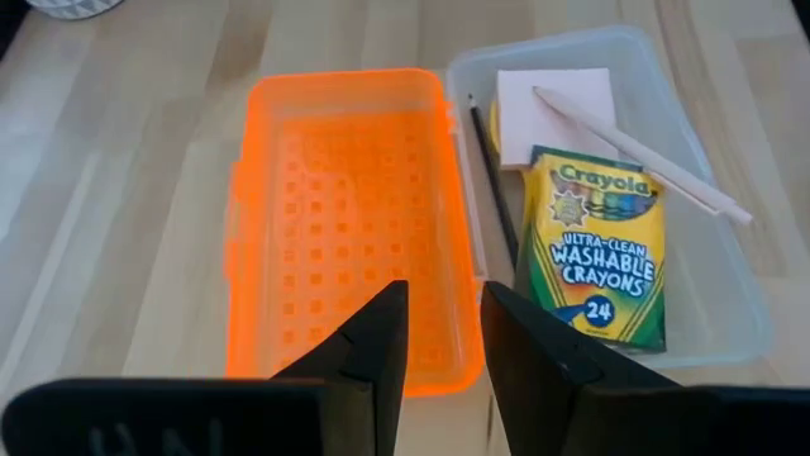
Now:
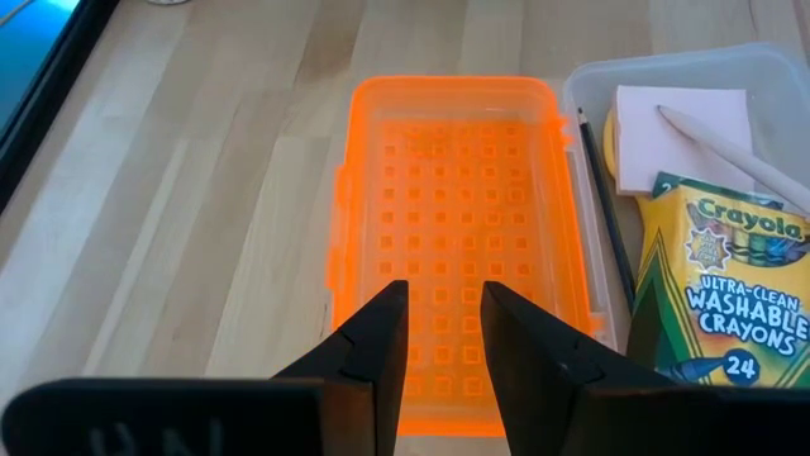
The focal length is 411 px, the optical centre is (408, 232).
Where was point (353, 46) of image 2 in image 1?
[260, 51]
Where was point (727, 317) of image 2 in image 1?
[586, 268]
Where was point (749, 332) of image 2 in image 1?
[605, 279]
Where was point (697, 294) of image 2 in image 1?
[560, 250]
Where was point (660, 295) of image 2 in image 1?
[530, 254]
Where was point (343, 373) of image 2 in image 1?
on the gripper
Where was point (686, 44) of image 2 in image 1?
[563, 31]
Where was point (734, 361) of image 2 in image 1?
[593, 306]
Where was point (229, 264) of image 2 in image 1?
[142, 269]
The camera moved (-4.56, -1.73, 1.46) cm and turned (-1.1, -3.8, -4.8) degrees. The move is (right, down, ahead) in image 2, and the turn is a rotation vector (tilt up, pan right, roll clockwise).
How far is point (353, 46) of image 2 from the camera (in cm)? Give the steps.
Match in image 1: (260, 51)
Lens distortion: small
Corrected for the turn = (260, 51) rotated by (1.1, 3.8, 4.8) degrees = (305, 35)
Shift in x = 305 − 353 = -48 px
Pixels from centre = 305 − 408 = -103 px
Depth = (focal length × move right − pixels from centre × move ahead) ÷ shift = (411 × (-4.56) − (-103) × 1.46) ÷ (-48) = (-1874.16 − (-150.38)) ÷ (-48) = -1723.78 ÷ (-48) = 35.9 cm
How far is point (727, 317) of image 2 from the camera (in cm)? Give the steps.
Match in image 1: (586, 268)
Lens distortion: small
Corrected for the turn = (586, 268) rotated by (1.1, 3.8, 4.8) degrees = (616, 277)
Shift in x = 616 − 727 = -111 px
Pixels from centre = 616 − 408 = 208 px
Depth = (focal length × move right − pixels from centre × move ahead) ÷ shift = (411 × (-4.56) − 208 × 1.46) ÷ (-111) = (-1874.16 − 303.68) ÷ (-111) = -2177.84 ÷ (-111) = 19.6 cm
